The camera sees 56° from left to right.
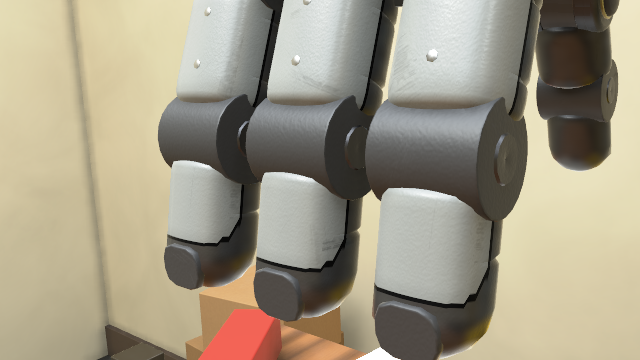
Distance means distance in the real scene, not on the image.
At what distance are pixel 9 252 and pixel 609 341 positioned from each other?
179.3 centimetres

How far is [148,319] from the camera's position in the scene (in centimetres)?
213.5

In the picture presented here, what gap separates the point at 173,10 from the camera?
1746mm

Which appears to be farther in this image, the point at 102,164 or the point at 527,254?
the point at 102,164

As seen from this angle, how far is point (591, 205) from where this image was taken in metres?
1.10

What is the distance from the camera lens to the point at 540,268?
3.873 feet

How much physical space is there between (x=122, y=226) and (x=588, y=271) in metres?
1.56

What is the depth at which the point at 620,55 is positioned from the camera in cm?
102.3

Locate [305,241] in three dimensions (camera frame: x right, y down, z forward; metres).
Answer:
(-0.003, 0.012, 0.118)

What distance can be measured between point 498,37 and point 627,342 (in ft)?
3.86

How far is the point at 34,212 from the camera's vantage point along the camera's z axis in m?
2.06

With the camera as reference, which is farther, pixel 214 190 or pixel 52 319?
pixel 52 319

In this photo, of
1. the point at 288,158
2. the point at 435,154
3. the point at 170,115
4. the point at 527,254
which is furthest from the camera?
the point at 527,254

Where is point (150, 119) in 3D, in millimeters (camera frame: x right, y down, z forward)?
(-533, -190, 1913)

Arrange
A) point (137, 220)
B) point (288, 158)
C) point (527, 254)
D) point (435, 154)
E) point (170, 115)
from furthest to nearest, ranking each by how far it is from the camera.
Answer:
point (137, 220) > point (527, 254) > point (170, 115) > point (288, 158) > point (435, 154)

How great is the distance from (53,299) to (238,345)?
181.6 centimetres

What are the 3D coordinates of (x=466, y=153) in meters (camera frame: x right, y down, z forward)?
(0.023, -0.004, 0.095)

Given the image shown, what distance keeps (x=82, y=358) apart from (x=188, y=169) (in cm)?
236.9

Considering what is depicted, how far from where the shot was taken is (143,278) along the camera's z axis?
6.914ft

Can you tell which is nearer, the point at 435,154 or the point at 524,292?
the point at 435,154

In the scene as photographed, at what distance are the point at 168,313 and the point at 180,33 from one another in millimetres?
928

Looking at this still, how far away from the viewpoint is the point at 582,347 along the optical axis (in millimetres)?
1155

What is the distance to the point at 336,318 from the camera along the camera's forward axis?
1.37 meters
